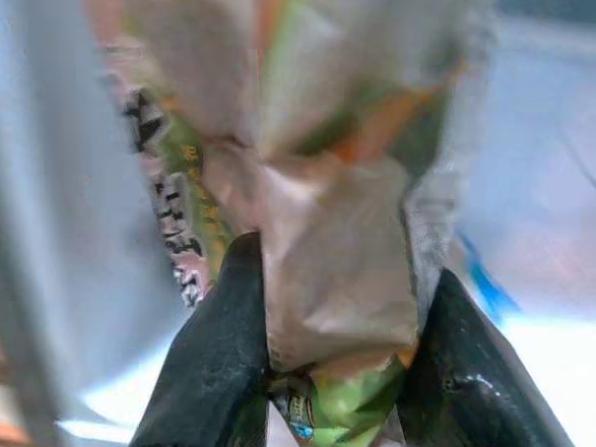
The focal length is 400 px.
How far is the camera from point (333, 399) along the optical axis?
0.205 feet

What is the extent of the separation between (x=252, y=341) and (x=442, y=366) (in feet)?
0.09

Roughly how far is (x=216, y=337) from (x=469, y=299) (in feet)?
0.14

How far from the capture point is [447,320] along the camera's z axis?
0.06 m

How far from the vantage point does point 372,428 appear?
0.214ft

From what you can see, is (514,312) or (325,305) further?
(514,312)

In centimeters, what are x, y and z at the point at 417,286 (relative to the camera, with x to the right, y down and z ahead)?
(1.8, 0.9, 6.0)

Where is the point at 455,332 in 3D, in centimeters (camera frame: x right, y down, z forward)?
(2.4, 1.6, 6.0)

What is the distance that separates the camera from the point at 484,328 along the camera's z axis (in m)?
0.06

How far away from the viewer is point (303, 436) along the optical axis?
0.214 ft

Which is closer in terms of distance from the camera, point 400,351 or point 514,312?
point 400,351

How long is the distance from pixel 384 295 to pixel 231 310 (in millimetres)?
23

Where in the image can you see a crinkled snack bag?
[316, 212]

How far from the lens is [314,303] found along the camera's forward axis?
0.06 metres

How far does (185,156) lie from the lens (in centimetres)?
10.0

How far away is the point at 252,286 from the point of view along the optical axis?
0.06m

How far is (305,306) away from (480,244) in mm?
329
